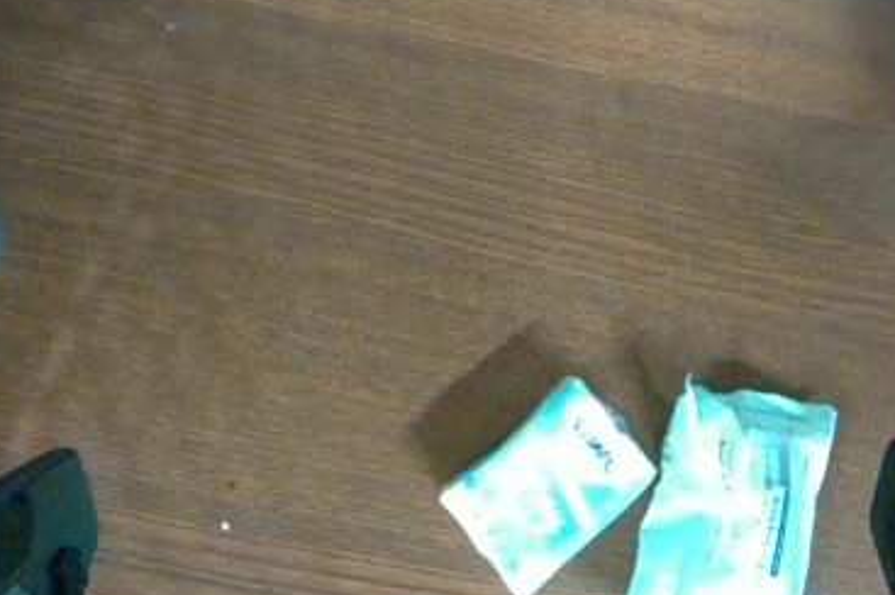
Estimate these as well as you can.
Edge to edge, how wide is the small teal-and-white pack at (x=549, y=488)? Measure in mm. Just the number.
51
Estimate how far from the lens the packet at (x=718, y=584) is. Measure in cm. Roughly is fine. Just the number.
30
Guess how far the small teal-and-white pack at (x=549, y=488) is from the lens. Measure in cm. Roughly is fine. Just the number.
32
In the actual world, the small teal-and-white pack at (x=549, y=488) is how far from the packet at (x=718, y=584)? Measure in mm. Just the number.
72
